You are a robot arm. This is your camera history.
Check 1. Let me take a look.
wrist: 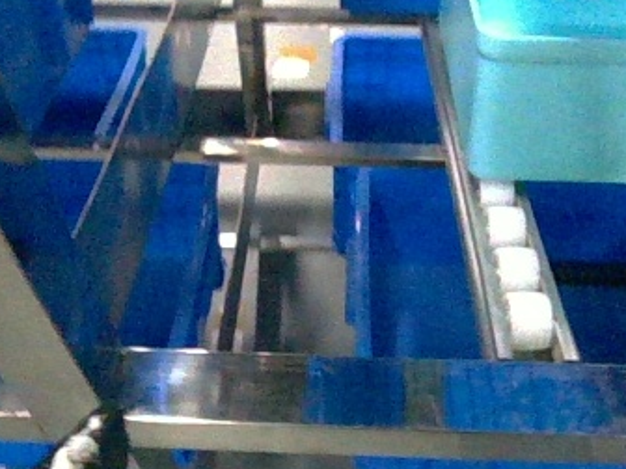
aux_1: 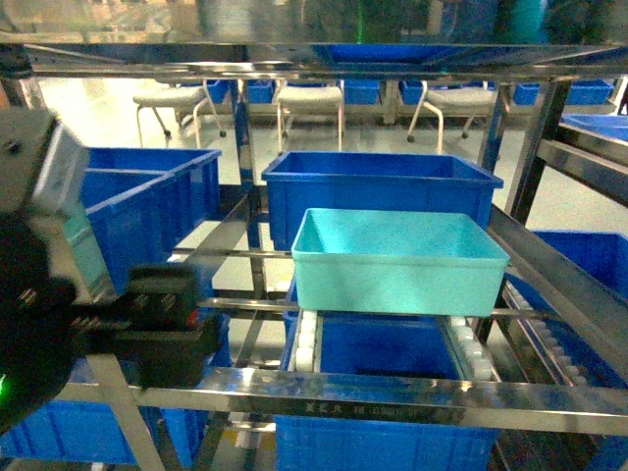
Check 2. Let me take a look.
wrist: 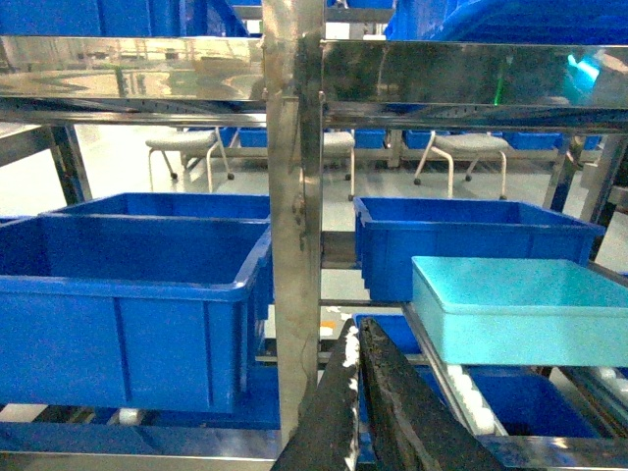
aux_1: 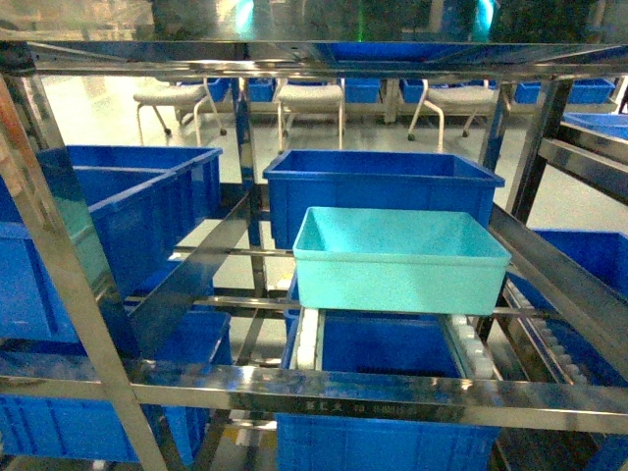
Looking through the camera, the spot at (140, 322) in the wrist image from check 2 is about 433 mm away.
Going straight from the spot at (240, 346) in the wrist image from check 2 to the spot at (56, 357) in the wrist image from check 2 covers 211 mm.
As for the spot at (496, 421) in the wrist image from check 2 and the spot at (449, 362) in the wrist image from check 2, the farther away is the spot at (449, 362) in the wrist image from check 2.
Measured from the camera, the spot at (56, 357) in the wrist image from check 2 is 455 mm away.
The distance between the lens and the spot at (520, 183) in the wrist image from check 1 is 492 mm.
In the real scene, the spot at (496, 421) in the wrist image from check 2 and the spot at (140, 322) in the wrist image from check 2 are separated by 447 mm, point to point.
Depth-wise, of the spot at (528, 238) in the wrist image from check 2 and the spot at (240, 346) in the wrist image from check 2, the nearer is the spot at (240, 346) in the wrist image from check 2.
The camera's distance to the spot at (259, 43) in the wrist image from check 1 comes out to 1003 mm.
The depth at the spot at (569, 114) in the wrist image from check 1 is 435 mm.
